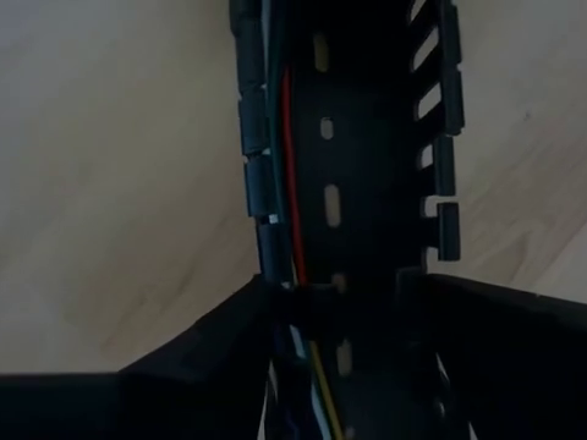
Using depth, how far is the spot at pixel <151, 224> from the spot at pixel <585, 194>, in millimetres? 143
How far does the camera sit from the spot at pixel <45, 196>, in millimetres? 121
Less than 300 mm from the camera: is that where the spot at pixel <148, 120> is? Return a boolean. True
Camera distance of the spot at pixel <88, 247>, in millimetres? 121
